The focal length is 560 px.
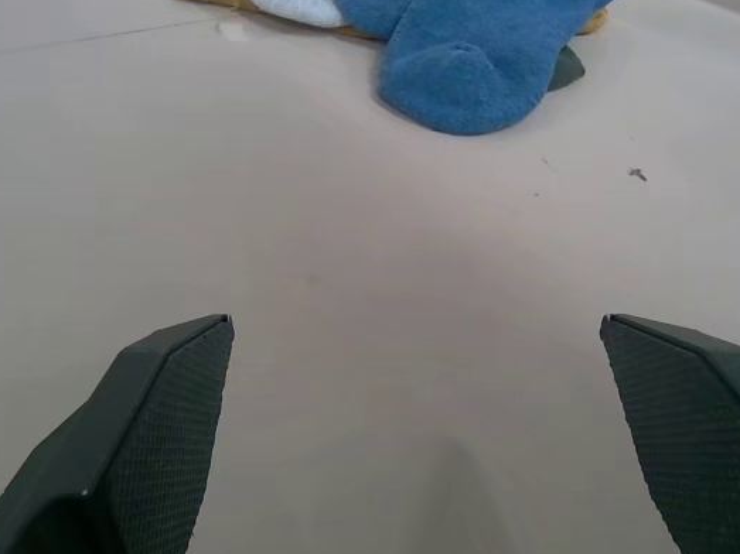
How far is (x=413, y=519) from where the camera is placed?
4.53 inches

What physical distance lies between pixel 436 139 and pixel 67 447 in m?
0.197

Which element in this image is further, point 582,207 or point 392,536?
point 582,207

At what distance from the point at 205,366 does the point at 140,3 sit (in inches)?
11.08

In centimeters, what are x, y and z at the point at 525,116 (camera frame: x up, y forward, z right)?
(7.2, 25.3, 7.0)

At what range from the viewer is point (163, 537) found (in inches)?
2.65

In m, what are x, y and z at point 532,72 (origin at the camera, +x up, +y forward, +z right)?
(0.093, 0.256, 0.074)

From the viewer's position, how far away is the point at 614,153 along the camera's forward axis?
23.9 centimetres

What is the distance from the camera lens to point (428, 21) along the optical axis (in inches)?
10.49

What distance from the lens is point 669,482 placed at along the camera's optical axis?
79 millimetres

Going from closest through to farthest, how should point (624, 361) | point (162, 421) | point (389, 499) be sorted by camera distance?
point (162, 421), point (624, 361), point (389, 499)

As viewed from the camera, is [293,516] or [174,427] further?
[293,516]

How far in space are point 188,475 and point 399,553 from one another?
0.053 m

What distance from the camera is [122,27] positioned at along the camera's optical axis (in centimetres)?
27.4

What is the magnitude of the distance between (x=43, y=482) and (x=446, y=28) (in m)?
0.260

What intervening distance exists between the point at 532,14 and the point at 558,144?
0.095m

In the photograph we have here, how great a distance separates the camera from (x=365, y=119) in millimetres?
236

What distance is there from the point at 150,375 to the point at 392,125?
0.186 m

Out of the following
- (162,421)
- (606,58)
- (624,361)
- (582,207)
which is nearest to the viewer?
(162,421)

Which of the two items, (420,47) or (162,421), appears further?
(420,47)

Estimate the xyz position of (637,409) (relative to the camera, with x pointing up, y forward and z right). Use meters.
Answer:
(-0.022, 0.090, 0.044)

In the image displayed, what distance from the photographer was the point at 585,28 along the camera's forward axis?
0.332 metres

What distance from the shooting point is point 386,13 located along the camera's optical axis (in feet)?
0.924
